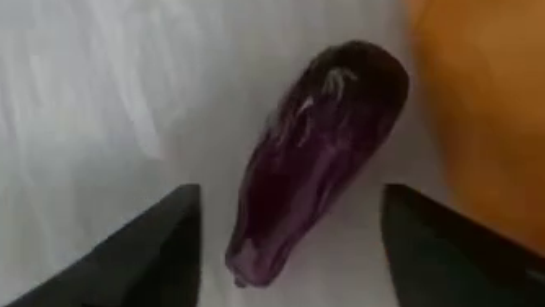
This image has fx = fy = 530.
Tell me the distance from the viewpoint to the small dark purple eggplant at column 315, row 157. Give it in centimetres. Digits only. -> 9.7
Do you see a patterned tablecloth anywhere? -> no
